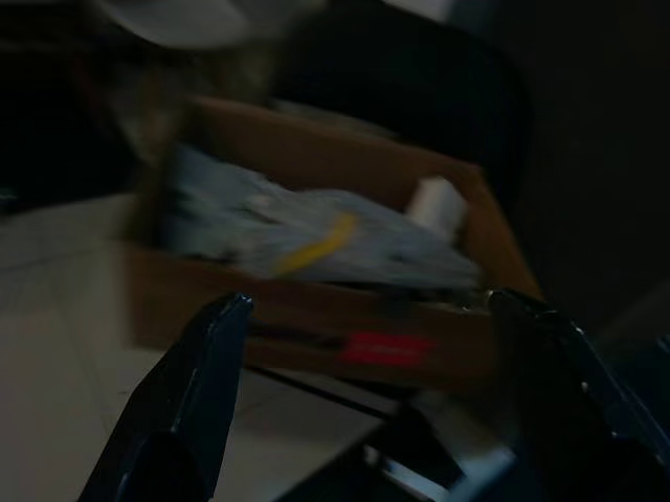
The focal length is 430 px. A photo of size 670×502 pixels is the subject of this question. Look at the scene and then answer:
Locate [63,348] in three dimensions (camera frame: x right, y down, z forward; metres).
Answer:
(-0.557, 0.204, 0.867)

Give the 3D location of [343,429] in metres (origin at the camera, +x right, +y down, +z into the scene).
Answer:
(0.013, 0.383, 0.907)

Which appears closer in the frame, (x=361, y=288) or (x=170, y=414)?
(x=170, y=414)

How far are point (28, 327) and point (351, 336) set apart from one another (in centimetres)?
74.9

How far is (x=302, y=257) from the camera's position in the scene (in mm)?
441

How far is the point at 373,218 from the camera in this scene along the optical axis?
0.49 meters

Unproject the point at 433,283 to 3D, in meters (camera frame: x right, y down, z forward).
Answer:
(0.114, 0.042, 0.512)

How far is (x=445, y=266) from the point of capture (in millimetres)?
525

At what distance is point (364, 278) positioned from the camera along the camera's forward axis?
46.6cm

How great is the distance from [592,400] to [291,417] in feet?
2.96

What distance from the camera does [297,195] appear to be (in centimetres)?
51.8

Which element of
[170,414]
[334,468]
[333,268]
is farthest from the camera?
[334,468]

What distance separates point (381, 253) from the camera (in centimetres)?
47.9

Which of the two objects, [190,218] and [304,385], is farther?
[304,385]

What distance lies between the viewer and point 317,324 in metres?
0.49

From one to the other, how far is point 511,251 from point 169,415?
22.25 inches

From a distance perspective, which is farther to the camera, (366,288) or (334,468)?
(334,468)

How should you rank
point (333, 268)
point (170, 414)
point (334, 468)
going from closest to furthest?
point (170, 414), point (333, 268), point (334, 468)

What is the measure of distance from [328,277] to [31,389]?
0.71m

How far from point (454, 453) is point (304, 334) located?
0.62 m

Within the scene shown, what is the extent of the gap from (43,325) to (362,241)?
78.0cm

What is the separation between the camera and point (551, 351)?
8.0 centimetres

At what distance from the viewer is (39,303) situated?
0.91m
